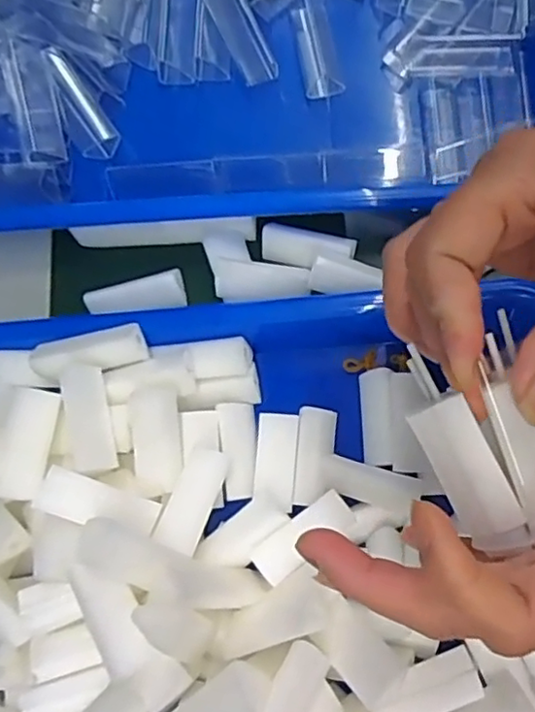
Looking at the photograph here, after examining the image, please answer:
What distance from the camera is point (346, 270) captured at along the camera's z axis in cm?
29.5

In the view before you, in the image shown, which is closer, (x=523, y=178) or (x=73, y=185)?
(x=523, y=178)

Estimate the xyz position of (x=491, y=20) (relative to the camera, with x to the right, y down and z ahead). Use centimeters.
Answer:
(11.8, -17.3, 31.6)

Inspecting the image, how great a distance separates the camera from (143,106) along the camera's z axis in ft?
1.182

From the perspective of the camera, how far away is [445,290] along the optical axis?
17.1 cm

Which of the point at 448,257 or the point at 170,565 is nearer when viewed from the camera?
the point at 448,257

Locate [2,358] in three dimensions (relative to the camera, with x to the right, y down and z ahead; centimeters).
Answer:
(-11.7, 0.3, 31.6)

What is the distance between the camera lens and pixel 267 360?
0.315m

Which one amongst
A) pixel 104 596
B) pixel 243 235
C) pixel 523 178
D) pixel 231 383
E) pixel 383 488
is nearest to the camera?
pixel 523 178

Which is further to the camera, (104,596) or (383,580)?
(104,596)

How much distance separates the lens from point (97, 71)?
35.1cm

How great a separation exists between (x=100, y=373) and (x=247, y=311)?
70mm

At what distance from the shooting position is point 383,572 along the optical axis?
0.168 meters

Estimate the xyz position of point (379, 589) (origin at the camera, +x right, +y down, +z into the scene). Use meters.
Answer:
(0.032, 0.066, 0.166)

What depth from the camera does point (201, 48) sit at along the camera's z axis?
1.162ft

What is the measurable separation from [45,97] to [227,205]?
0.112m

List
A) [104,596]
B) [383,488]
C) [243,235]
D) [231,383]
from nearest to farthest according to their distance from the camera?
[104,596], [383,488], [231,383], [243,235]

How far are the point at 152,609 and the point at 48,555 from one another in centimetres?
5.8

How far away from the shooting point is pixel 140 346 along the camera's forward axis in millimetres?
299

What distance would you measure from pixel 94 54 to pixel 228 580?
272 millimetres

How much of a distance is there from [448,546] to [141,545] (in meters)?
0.144

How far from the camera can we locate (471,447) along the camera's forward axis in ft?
0.591

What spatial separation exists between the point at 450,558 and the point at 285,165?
0.809 ft
